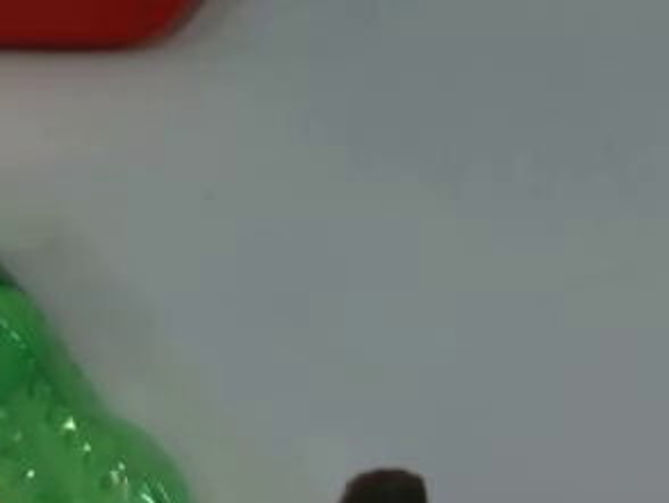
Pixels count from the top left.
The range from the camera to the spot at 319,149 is 51.7 cm.
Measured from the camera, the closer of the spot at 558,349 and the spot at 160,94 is the spot at 558,349.
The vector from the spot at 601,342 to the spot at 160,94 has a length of 19.9 cm.
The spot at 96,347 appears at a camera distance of 47.3 cm.
